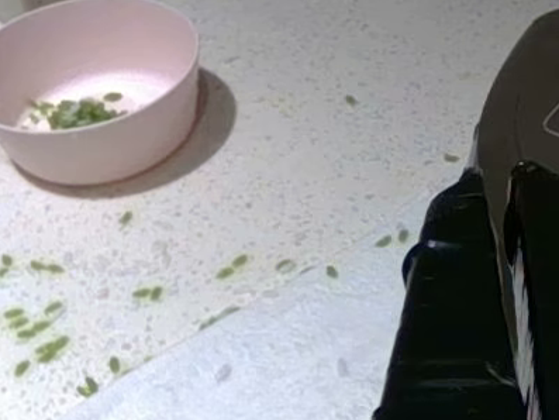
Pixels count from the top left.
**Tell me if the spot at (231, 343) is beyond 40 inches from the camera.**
No.

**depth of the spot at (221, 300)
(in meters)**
It's roughly 0.412 meters from the lens.

